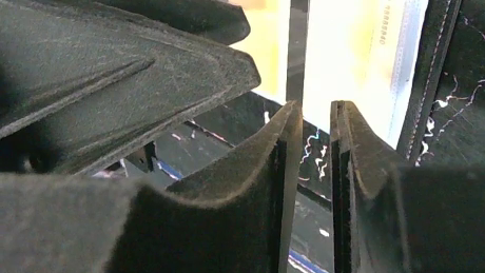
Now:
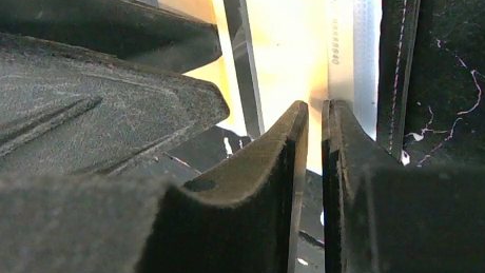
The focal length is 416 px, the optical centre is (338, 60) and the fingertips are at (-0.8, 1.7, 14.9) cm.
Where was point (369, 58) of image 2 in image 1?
[411, 40]
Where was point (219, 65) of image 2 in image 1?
[273, 40]
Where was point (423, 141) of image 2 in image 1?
[447, 107]
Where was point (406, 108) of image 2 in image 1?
[438, 82]
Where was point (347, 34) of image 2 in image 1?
[396, 19]
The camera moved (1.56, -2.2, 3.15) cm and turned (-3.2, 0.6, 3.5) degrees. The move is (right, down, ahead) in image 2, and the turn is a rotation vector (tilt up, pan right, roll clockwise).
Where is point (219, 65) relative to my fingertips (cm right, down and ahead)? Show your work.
Match in image 1: (273, 40)
Lens distortion: small
Corrected for the turn = (273, 40) rotated by (3.2, -0.6, -3.5) degrees = (266, 21)
Parallax in x = 266 - 219 = 47 px
Pixels from centre = 266 - 338 = -72 px
Depth = (focal length · move right - pixels from centre · move ahead) / parallax = (416 · 1.56 - (-72) · 3.15) / 47 = (648.96 - (-226.8)) / 47 = 875.76 / 47 = 18.6 cm
Right of the camera = (x - centre x) · depth / focal length = (219 - 338) · 18.6 / 416 = -5.3 cm
Down from the camera = (y - centre y) · depth / focal length = (65 - 60) · 18.6 / 416 = 0.2 cm
From the fingertips = (right, down, depth) - fingertips = (-5.3, 0.2, 18.6) - (-0.8, 1.7, 14.9) = (-4.5, -1.5, 3.7) cm
Would the fingertips close on that exact spot? no
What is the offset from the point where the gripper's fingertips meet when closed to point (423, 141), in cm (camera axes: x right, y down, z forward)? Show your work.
Match in image 1: (447, 107)
Lens distortion: small
Corrected for the turn = (447, 107) rotated by (3.2, -0.6, -3.5) degrees = (444, 77)
Parallax in y = 77 - 141 = -64 px
Pixels from centre = 77 - 60 = 17 px
Depth = (focal length · move down - pixels from centre · move ahead) / parallax = (416 · (-2.2) - 17 · 3.15) / (-64) = (-915.2 - 53.55) / (-64) = -968.75 / (-64) = 15.1 cm
Right of the camera = (x - centre x) · depth / focal length = (423 - 338) · 15.1 / 416 = 3.1 cm
Down from the camera = (y - centre y) · depth / focal length = (141 - 60) · 15.1 / 416 = 2.9 cm
From the fingertips = (right, down, depth) - fingertips = (3.1, 2.9, 15.1) - (-0.8, 1.7, 14.9) = (3.9, 1.2, 0.2) cm
Would the fingertips close on that exact spot? maybe
